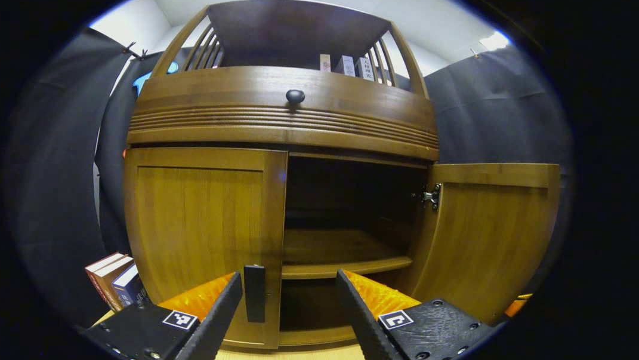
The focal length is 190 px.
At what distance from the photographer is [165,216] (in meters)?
0.21

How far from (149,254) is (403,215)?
0.50 meters

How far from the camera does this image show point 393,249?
0.38m

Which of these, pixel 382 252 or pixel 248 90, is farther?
pixel 382 252

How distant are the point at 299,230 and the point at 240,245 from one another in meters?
0.27

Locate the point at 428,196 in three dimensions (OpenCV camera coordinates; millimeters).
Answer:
(193, 30, 297)

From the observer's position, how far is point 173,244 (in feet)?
0.70

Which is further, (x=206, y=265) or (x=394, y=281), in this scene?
(x=394, y=281)

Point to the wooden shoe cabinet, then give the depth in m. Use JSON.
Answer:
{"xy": [281, 114], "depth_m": 0.240}

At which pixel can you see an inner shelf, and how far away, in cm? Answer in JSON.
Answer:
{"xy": [344, 260], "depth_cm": 32.6}

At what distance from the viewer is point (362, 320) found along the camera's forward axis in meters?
0.07

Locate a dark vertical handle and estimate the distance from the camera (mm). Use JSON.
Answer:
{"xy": [255, 292], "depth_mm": 228}

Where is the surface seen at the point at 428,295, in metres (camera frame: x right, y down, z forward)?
(0.210, 0.232, 0.245)

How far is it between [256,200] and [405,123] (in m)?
0.28

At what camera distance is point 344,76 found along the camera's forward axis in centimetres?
27.1

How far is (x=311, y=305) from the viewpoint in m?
0.46

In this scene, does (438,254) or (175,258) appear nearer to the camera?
(175,258)

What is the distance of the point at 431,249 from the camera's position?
27.2 centimetres

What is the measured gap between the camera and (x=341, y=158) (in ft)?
0.88

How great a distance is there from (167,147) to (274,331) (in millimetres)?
431
